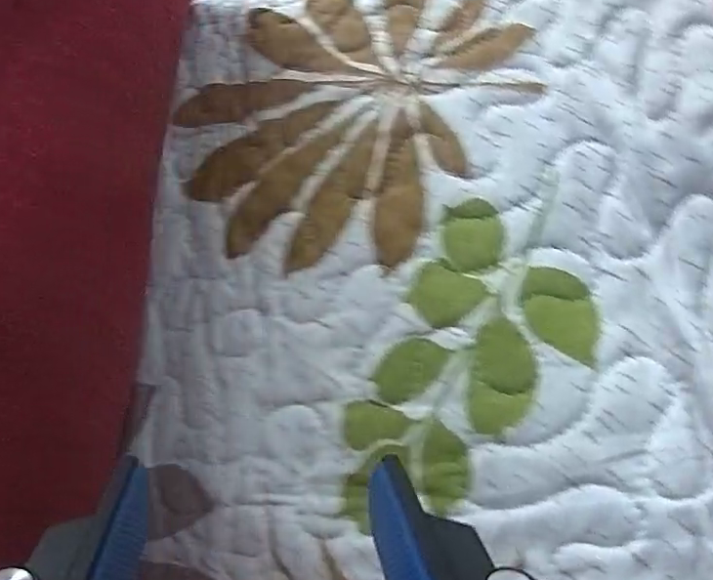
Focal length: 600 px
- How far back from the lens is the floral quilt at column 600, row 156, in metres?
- Somewhere near 0.160 m.
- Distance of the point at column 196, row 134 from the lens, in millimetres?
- Close to 235 mm.
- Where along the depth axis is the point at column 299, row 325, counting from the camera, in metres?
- Roughly 0.188 m.
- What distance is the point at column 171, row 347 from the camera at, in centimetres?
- Close to 20.6 cm.
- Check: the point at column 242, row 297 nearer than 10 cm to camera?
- no
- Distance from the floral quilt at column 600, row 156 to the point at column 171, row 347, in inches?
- Best guess: 6.1 in.
